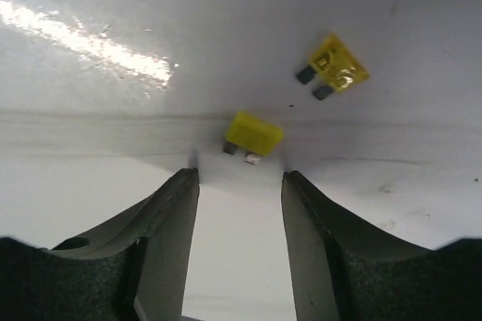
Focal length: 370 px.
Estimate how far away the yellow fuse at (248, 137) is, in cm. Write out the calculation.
Real size ≈ 1.9 cm
Edge pixels: (229, 129), (273, 149)
Apparent size = √((273 - 229)² + (149 - 129)²) = 48 px
Depth = focal length × real size / apparent size = 370 × 1.9 / 48 = 14.6 cm
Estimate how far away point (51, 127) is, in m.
0.14
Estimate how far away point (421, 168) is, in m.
0.15
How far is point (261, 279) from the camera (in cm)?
19.2
